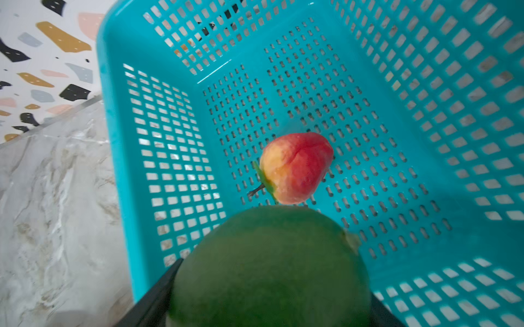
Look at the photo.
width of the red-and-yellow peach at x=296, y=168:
6.9 centimetres.
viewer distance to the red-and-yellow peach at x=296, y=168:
15.0 centimetres.
